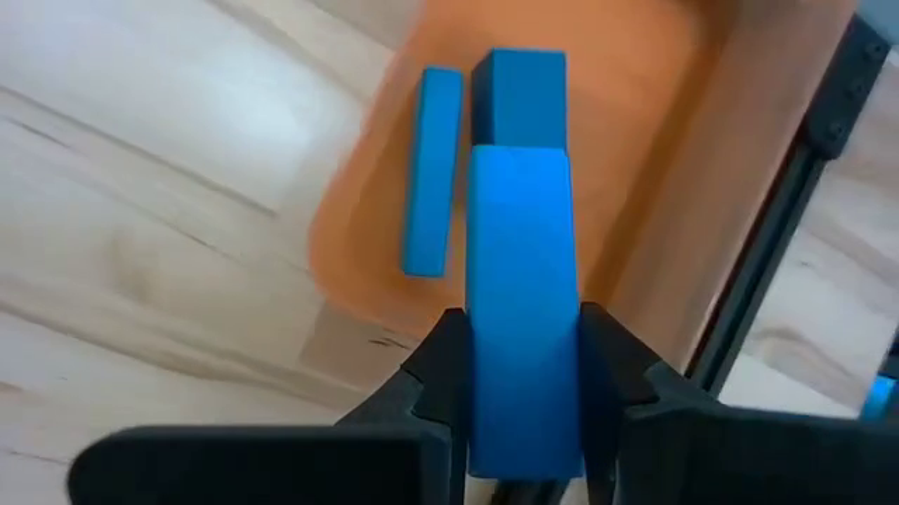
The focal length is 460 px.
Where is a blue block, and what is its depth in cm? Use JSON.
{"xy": [523, 307], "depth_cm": 9.9}
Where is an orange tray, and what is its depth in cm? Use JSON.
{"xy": [694, 72], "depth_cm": 21.3}
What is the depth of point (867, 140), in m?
0.24
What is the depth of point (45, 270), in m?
0.16
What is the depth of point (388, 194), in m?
0.19
